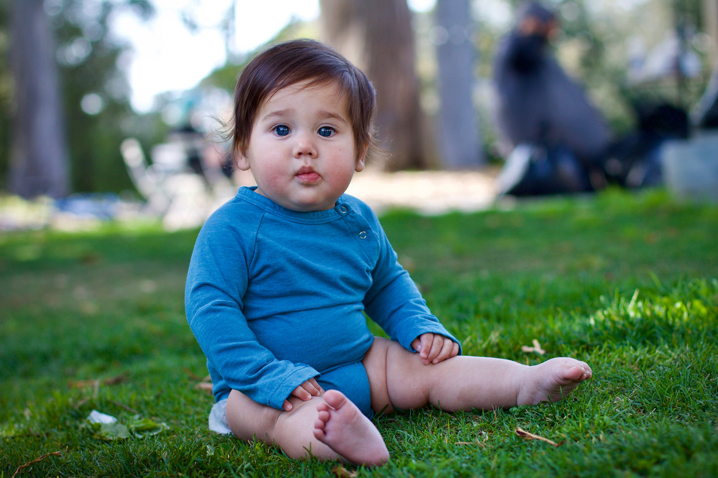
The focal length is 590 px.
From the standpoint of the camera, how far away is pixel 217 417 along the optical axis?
1.89 m

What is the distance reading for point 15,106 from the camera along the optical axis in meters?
14.5

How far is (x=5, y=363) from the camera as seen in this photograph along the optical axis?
327cm

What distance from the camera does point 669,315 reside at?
221 cm

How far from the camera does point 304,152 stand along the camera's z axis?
1.71 metres

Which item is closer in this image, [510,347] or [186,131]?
[510,347]

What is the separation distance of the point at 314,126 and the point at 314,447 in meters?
0.91

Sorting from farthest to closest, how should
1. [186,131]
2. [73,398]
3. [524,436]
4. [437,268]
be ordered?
[186,131], [437,268], [73,398], [524,436]

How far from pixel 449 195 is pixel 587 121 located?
82.2 inches

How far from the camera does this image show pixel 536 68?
766cm

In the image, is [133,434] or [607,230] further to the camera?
[607,230]

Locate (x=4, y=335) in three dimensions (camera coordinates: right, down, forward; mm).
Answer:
(-2276, 622, 3773)

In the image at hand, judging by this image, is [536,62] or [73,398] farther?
[536,62]

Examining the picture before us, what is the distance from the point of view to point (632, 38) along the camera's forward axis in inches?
1024

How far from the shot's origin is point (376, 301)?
6.75ft

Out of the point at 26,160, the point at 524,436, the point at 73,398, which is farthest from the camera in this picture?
the point at 26,160

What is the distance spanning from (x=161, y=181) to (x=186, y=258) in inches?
209

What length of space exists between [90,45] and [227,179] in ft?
60.0

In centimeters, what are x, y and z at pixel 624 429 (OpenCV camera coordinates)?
(66, 47, 146)

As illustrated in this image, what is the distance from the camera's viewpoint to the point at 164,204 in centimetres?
1177

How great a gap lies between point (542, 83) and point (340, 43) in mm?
3638

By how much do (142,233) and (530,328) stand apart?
23.3 feet

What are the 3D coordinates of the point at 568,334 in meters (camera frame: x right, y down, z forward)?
(0.80, 0.36, 2.24)
